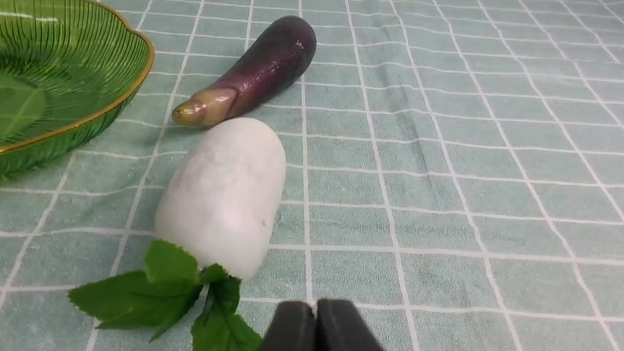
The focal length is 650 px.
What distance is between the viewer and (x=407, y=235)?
37.8 cm

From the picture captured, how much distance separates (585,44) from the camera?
0.642 m

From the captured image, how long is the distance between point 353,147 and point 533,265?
143 millimetres

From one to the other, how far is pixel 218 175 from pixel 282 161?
65 millimetres

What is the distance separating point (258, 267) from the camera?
0.316 m

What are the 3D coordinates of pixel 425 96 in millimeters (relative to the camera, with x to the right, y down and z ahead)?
(90, -63, 526)

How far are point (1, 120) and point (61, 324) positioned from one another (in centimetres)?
19.6

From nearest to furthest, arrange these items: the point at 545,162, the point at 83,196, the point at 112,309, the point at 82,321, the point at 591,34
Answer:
the point at 112,309, the point at 82,321, the point at 83,196, the point at 545,162, the point at 591,34

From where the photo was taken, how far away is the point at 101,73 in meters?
0.474

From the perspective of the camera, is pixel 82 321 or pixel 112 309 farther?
pixel 82 321

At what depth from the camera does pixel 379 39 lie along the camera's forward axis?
2.011 feet

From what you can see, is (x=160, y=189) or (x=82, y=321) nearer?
(x=82, y=321)

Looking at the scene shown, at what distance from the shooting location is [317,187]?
1.341 ft

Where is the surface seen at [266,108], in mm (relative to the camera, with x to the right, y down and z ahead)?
(-34, -50, 484)

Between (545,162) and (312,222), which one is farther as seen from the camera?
(545,162)

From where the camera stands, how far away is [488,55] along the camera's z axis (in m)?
0.605

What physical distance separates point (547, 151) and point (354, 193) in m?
0.157

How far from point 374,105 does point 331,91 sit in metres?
0.038

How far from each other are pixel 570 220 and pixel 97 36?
35.6 cm

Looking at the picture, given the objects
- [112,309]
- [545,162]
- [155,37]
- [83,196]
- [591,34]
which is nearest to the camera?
[112,309]

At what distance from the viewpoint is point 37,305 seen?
310mm

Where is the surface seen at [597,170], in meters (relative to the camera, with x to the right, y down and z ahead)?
(0.195, -0.004, 0.456)

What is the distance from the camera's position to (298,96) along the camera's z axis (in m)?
0.507
